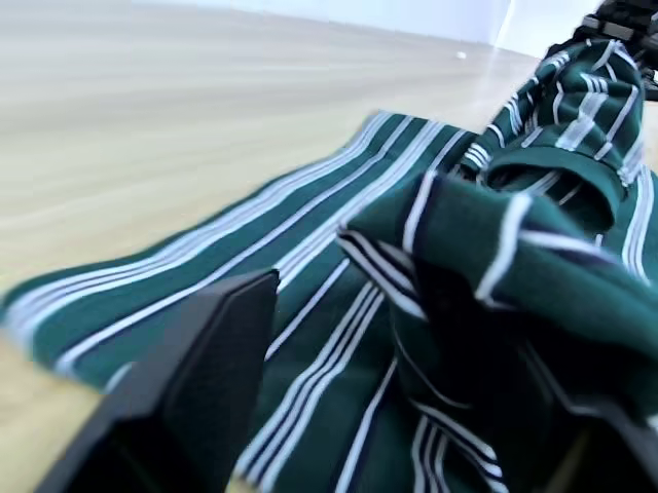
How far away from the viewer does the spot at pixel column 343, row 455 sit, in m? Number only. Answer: 0.097
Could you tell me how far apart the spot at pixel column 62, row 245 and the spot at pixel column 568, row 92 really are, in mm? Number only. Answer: 329
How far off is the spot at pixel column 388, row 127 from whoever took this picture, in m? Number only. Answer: 0.278
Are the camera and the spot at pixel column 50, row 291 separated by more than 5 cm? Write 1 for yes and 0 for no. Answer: 1
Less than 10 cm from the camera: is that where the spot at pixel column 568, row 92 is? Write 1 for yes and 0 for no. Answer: 0
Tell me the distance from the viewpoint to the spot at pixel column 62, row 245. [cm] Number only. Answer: 12.6
